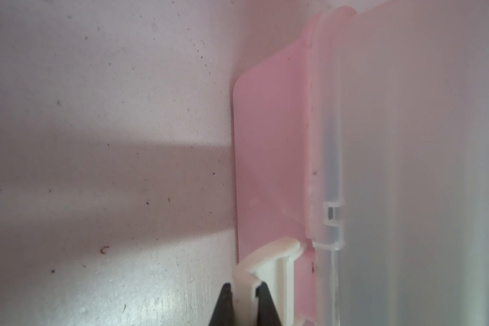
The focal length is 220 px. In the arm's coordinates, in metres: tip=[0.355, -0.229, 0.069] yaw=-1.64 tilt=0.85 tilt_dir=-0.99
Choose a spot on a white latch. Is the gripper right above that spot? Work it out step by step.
White latch: at (266, 263)
Where the gripper would land: (178, 262)
Offset right in the image ≈ 0.009 m
Offset up in the image ≈ 0.016 m
Image right, in the arm's axes = (cos(yaw), sin(yaw)) = (cos(-1.64), sin(-1.64)) = (-0.069, -0.998)
Image up, in the arm's axes = (-sin(yaw), cos(yaw)) = (0.998, -0.069)
Move = offset right · image right + offset up · image up = 0.009 · (-0.069, -0.998) + 0.016 · (0.998, -0.069) = (0.015, -0.010) m
New position = tip + move = (0.355, -0.229) + (0.015, -0.010) = (0.370, -0.239) m
Length of the move = √(0.015² + (-0.010)²) = 0.018 m
Lined up (within 0.02 m)? 0.018 < 0.02, so yes
